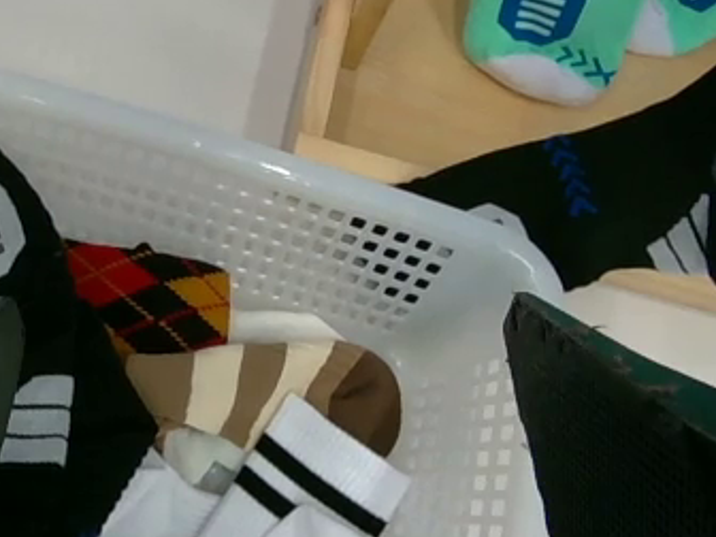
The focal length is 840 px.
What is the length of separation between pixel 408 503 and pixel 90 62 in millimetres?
297

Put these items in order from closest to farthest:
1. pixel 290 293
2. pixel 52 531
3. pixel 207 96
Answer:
pixel 52 531
pixel 290 293
pixel 207 96

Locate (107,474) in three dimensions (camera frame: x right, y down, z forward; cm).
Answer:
(-10.6, 8.7, 34.7)

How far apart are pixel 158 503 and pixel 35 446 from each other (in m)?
0.067

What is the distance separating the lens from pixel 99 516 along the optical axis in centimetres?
33.8

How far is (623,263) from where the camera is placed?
1.372ft

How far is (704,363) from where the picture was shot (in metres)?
0.511

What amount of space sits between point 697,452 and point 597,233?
12.97 inches

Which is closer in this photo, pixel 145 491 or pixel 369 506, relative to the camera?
pixel 145 491

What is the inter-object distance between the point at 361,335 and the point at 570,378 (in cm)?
32.3

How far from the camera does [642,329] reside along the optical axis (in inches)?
19.98

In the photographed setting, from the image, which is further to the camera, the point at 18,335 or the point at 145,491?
the point at 145,491

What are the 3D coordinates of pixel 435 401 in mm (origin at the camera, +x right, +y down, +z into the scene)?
(37, 64, 420)

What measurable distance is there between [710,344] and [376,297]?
218mm

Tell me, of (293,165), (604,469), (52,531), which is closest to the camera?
(604,469)

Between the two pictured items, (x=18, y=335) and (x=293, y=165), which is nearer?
(x=18, y=335)

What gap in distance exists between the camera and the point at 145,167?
36.3cm

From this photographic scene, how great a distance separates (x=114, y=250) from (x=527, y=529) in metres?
0.221

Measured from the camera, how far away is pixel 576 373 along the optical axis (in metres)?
0.121

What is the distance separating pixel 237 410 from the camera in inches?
15.59

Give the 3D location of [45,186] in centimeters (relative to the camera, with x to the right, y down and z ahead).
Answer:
(-14.7, -3.8, 37.7)

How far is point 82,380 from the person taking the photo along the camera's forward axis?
358mm

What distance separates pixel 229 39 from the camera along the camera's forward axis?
0.494 m
